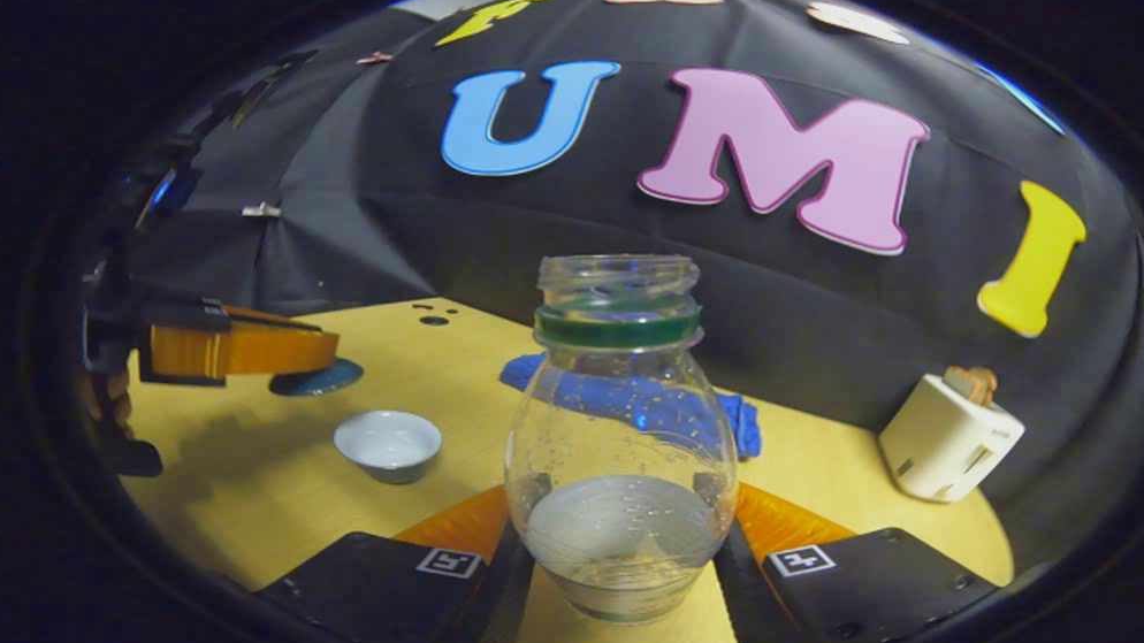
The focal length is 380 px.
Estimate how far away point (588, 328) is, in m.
0.08
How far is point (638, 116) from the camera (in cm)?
47.6
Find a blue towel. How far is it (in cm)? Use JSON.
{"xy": [596, 396], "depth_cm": 8.3}
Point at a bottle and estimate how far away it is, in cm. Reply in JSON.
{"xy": [622, 448], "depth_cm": 8.4}
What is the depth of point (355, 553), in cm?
6.9
